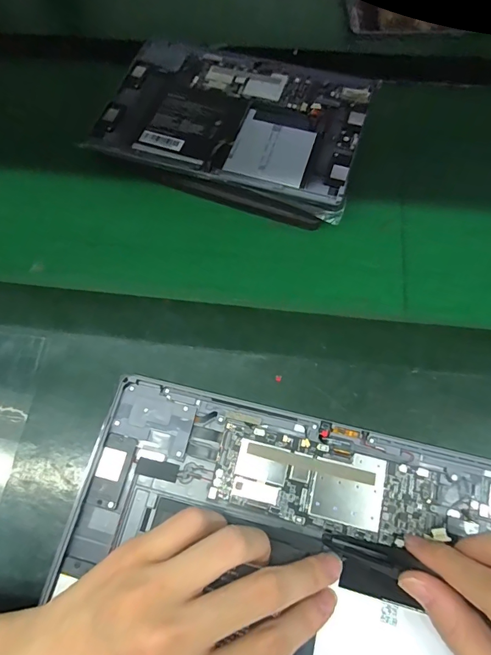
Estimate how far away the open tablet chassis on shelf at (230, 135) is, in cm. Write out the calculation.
Edge pixels: (118, 88), (354, 158)
Real size ≈ 24.3 cm
Apparent size = √((354 − 118)² + (158 − 88)²) = 246 px
Focal length ≈ 410 px
Depth = focal length × real size ÷ apparent size = 410 × 24.3 ÷ 246 = 40.5 cm
